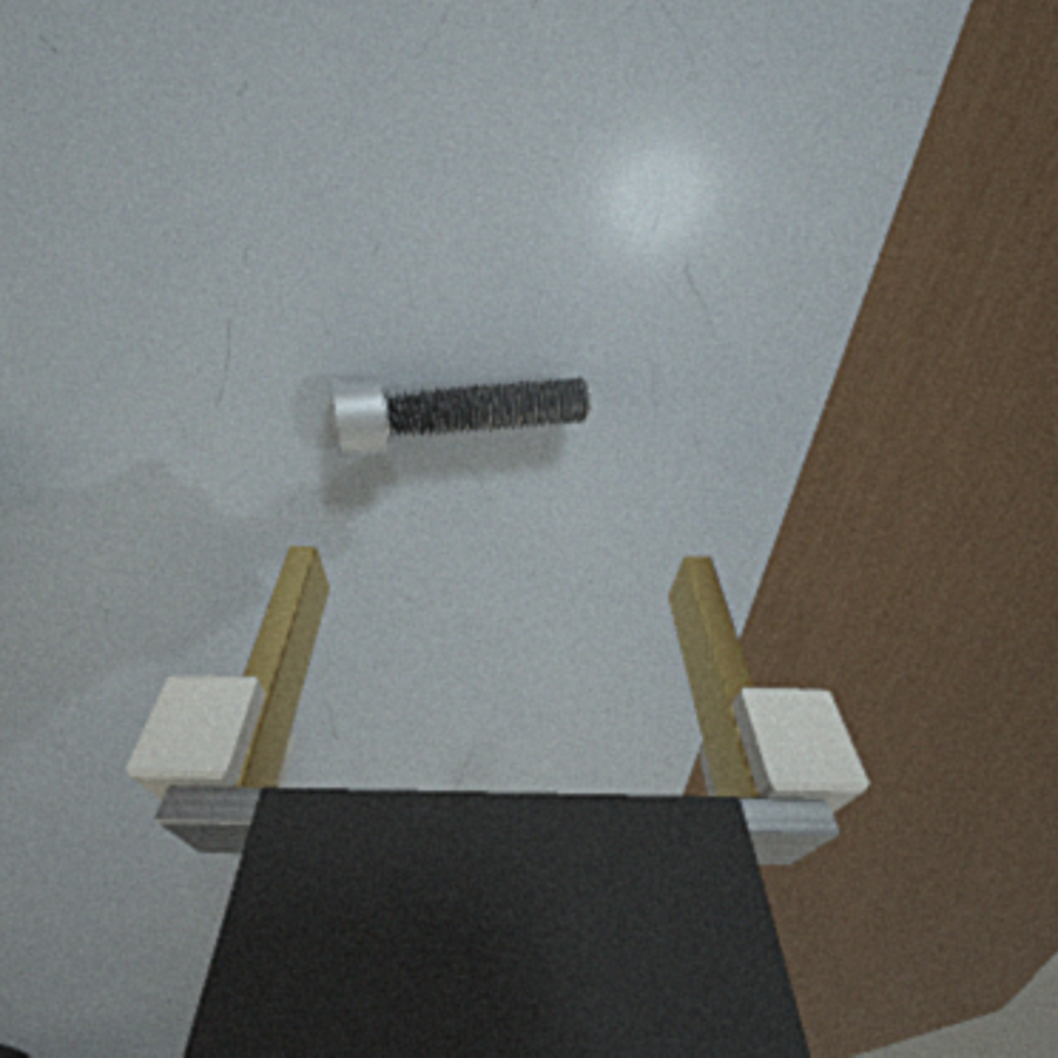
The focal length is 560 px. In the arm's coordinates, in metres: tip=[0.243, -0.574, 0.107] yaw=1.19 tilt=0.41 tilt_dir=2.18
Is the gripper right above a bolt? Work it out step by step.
Bolt: pixel (447, 410)
Where the gripper would land: (439, 434)
Error right in the image ≈ 0.001 m
Error up in the image ≈ 0.017 m
Image right, in the arm's axes = (cos(yaw), sin(yaw)) = (cos(1.19), sin(1.19)) = (0.372, 0.928)
Image up, in the arm's axes = (-sin(yaw), cos(yaw)) = (-0.928, 0.372)
Move = error right × image right + error up × image up = 0.001 × (0.372, 0.928) + 0.017 × (-0.928, 0.372) = (-0.015, 0.007) m
Goal = tip + move = (0.243, -0.574) + (-0.015, 0.007) = (0.228, -0.567) m
Distance to move = √((-0.015)² + 0.007²) = 0.017 m
Lined up (within 0.02 m)? 0.017 < 0.02, so yes
